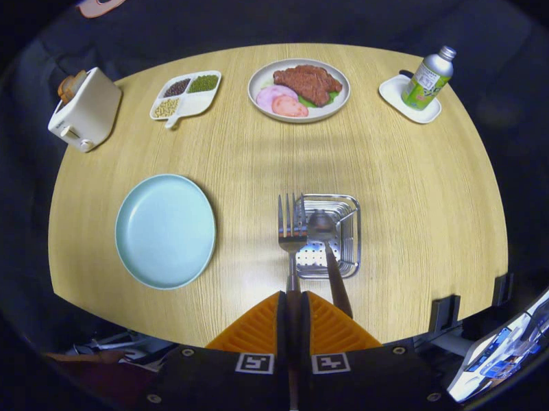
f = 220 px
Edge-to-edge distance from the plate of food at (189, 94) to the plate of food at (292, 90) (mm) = 71
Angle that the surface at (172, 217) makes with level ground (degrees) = 3
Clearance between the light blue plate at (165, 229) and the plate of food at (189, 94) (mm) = 114
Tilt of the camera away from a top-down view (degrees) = 15
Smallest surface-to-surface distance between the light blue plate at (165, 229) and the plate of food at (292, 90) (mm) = 193
